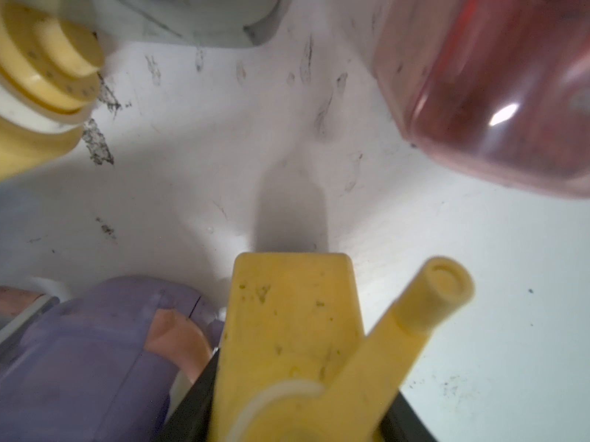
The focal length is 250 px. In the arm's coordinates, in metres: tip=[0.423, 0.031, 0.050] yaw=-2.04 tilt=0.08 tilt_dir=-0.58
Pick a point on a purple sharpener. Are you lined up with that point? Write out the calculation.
Purple sharpener: pixel (75, 363)
Spot straight below the gripper: (294, 287)
Offset right in the image ≈ -0.071 m
Offset up in the image ≈ 0.012 m (measured parallel to the ground, though from here the point appears below the landing spot)
Image right, in the arm's axes = (cos(yaw), sin(yaw)) = (cos(-2.04), sin(-2.04)) = (-0.452, -0.892)
Image up, in the arm's axes = (-sin(yaw), cos(yaw)) = (0.892, -0.452)
Move = offset right × image right + offset up × image up = -0.071 × (-0.452, -0.892) + 0.012 × (0.892, -0.452) = (0.043, 0.058) m
Target = tip + move = (0.423, 0.031) + (0.043, 0.058) = (0.466, 0.089) m
Length of the move = √(0.043² + 0.058²) = 0.072 m
Lined up (within 0.02 m)? 0.072 ≥ 0.02, so no
